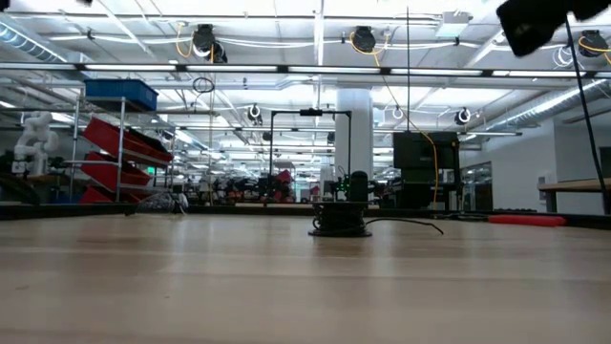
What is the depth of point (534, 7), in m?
0.301
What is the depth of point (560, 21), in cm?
32.3
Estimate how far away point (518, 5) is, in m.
0.303
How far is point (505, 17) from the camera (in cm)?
40.3
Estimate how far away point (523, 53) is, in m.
0.390
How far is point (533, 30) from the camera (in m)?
0.386
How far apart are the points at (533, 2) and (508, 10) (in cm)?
2.2
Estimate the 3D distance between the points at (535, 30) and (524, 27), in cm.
1.4
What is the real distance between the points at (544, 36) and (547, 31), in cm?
3.0
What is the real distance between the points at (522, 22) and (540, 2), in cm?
9.7
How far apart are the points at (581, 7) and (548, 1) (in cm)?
3.5
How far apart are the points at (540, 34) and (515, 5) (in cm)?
10.9
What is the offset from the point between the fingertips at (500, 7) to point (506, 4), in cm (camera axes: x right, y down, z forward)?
0.3, 0.0, -0.5
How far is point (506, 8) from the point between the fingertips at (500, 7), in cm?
0.6
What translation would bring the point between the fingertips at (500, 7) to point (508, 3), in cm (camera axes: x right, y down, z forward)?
0.4, -0.1, -0.5
